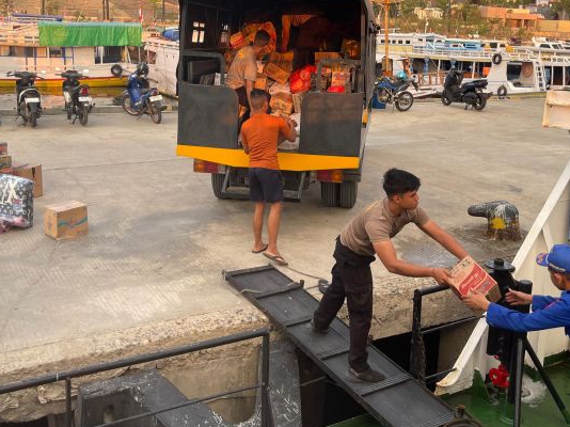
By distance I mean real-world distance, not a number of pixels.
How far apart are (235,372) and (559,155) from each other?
30.9ft

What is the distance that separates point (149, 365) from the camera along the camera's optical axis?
4.73m

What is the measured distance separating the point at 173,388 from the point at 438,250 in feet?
11.3

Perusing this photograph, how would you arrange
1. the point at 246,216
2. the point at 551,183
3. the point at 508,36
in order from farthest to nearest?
the point at 508,36, the point at 551,183, the point at 246,216

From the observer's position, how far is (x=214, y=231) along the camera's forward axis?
7.28 meters

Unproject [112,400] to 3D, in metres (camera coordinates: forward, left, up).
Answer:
(4.67, 1.17, -1.27)

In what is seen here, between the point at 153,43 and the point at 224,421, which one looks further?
the point at 153,43

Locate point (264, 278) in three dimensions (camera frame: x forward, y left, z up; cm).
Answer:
(584, 18, -56)

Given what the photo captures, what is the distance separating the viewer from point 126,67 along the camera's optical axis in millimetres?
28451

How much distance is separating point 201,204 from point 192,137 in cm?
146

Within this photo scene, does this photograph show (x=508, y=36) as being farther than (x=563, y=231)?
Yes

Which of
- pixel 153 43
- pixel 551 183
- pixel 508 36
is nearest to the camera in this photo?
pixel 551 183

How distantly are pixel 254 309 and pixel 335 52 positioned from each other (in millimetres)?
4705

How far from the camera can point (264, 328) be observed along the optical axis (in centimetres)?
512

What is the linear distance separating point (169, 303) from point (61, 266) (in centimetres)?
137

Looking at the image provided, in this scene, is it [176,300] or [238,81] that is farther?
[238,81]

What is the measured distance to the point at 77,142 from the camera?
11.8 m

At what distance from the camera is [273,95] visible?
25.8ft

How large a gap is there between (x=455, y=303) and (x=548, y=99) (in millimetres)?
2114

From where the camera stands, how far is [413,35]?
37.2 m

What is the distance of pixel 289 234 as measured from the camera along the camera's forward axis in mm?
7312

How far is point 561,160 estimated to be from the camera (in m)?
11.8

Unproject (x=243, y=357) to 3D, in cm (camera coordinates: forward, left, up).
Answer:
(500, 30, -106)
